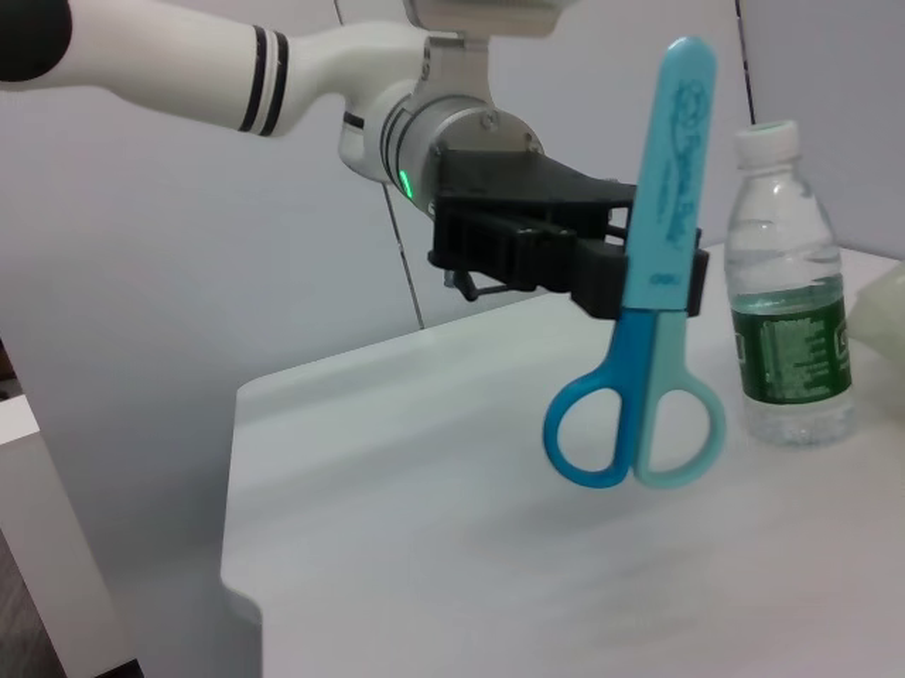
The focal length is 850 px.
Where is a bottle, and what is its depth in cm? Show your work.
Pixel: (785, 311)
Opposite edges: (768, 124), (801, 445)
Span in the image = √((801 - 768)² + (445 - 124)²) = 323 px
Physical span ≈ 17.9 cm
Depth = focal length · physical span / span in the image = 850 · 17.9 / 323 = 47.1 cm
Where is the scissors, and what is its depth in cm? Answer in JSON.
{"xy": [652, 269], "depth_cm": 30.9}
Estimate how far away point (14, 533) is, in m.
1.224
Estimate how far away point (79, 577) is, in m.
1.261
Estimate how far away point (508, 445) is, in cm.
58.3
